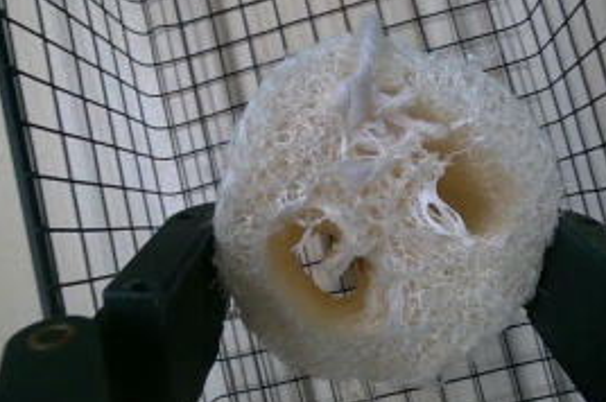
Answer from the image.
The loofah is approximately 50 millimetres in width.
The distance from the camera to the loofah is 70 millimetres.
